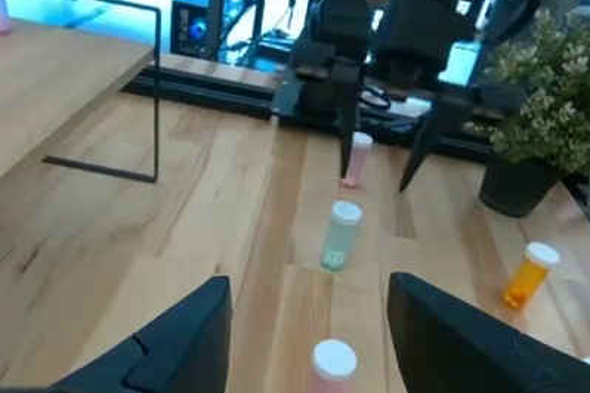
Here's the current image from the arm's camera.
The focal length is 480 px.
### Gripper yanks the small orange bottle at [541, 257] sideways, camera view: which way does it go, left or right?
left

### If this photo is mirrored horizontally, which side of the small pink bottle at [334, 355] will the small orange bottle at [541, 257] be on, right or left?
left

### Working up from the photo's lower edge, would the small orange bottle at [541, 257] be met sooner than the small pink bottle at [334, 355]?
no

